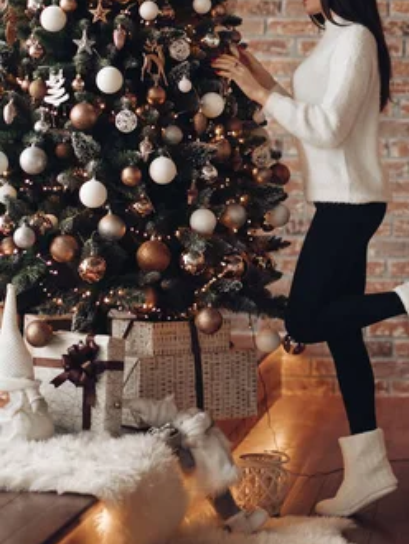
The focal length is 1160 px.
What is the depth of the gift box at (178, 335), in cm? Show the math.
Edge pixels: (111, 334), (230, 339)
Real size: about 28.9 cm
Size in pixels = sqrt((230 - 111)^2 + (339 - 334)^2) = 119 px
Distance from the camera = focal length * real size / size in pixels = 1160 * 28.9 / 119 = 281.7 cm
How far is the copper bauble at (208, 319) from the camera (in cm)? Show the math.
Edge pixels: (208, 306), (208, 335)
Real size: about 7.0 cm
Size in pixels = 335 - 306 = 29 px
Distance from the camera = focal length * real size / size in pixels = 1160 * 7.0 / 29 = 280.0 cm
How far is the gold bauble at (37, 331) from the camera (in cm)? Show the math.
Edge pixels: (38, 318), (38, 348)
Real size: about 6.8 cm
Size in pixels = 348 - 318 = 30 px
Distance from the camera = focal length * real size / size in pixels = 1160 * 6.8 / 30 = 262.9 cm
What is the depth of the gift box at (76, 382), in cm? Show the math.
Edge pixels: (70, 329), (70, 432)
Real size: about 23.1 cm
Size in pixels = 432 - 329 = 103 px
Distance from the camera = focal length * real size / size in pixels = 1160 * 23.1 / 103 = 260.2 cm
